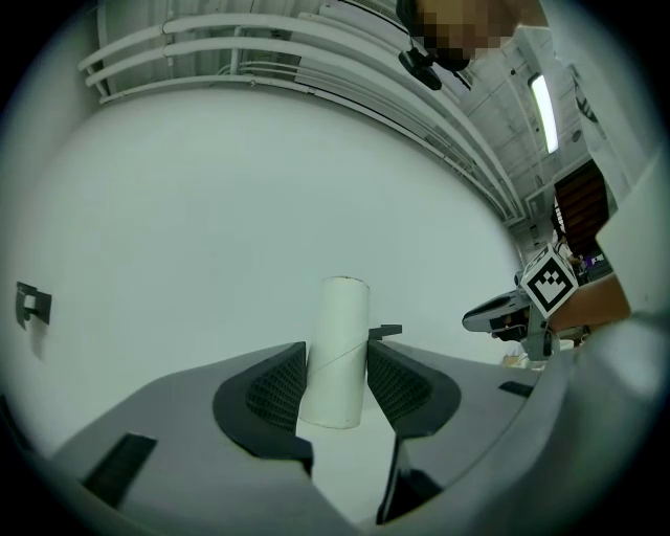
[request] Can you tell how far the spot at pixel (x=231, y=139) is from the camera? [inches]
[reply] 18.4
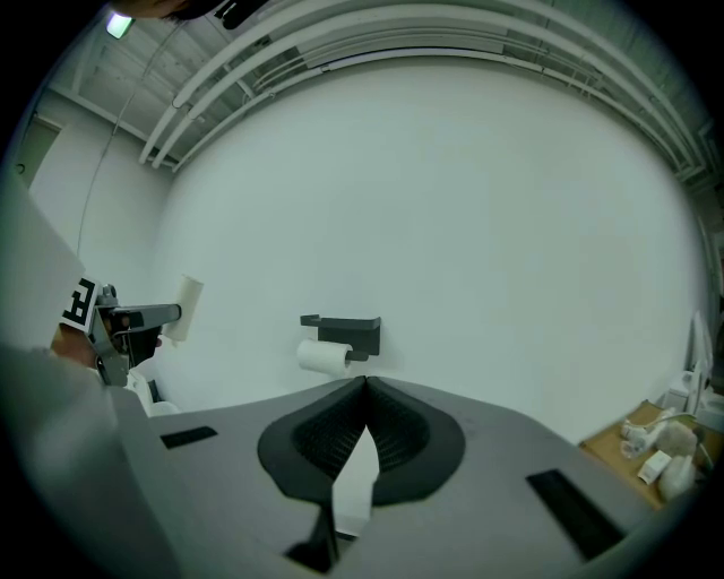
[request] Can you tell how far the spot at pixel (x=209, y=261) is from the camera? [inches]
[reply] 24.8
